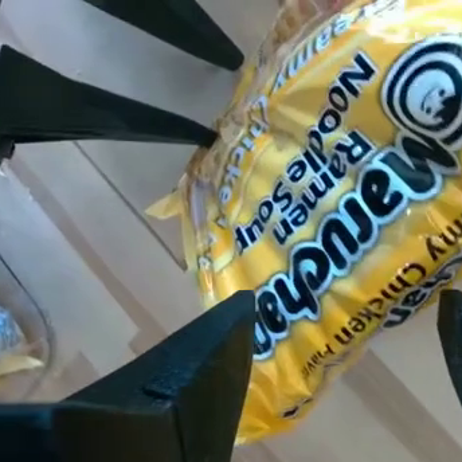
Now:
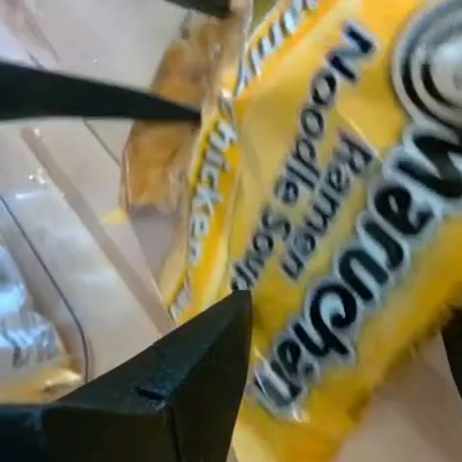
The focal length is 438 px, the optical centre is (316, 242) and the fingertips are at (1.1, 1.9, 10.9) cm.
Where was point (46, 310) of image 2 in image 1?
[2, 299]
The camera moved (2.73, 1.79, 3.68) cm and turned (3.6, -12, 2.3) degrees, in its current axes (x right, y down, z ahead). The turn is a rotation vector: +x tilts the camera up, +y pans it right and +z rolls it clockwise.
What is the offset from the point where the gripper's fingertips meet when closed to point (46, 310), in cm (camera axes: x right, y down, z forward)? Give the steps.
Match in image 1: (2, 299)
Lens distortion: small
With the camera's turn undone = (2, 299) rotated by (-3.6, 12, -2.3) degrees = (125, 329)
Shift in x = 125 - 46 = 79 px
Pixels from centre = 125 - 316 = -191 px
Depth = (focal length * move right - pixels from centre * move ahead) / shift = (438 * 2.73 - (-191) * 3.68) / 79 = (1195.74 - (-702.88)) / 79 = 1898.62 / 79 = 24.0 cm
Right of the camera ~ -15.0 cm
Down from the camera ~ 3.8 cm
From the fingertips = (right, down, depth) - fingertips = (-15.0, 3.8, 24.0) - (1.1, 1.9, 10.9) = (-16.1, 1.9, 13.1) cm
Between the fingers? no
